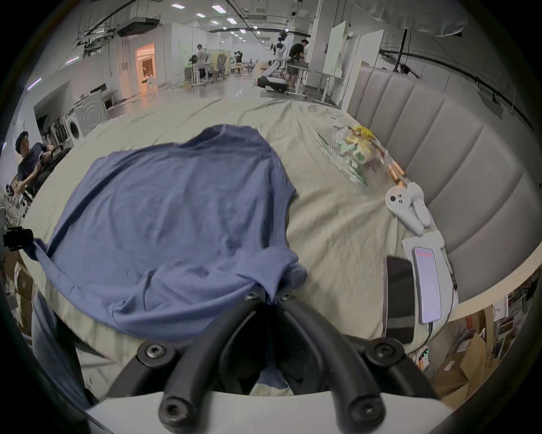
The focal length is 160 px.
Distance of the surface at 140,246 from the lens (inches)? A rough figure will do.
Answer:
~8 in
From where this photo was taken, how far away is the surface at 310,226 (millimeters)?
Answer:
~266 mm
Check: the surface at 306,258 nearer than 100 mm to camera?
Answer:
no
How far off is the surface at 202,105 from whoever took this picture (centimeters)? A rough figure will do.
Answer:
~62 cm
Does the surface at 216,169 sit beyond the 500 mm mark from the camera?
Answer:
no
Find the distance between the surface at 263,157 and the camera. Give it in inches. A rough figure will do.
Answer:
~14 in
